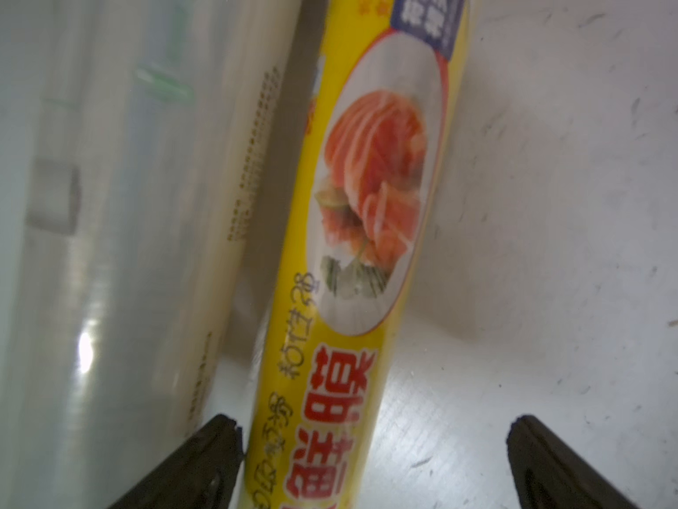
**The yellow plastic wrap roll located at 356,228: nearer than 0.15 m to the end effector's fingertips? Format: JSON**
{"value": true}

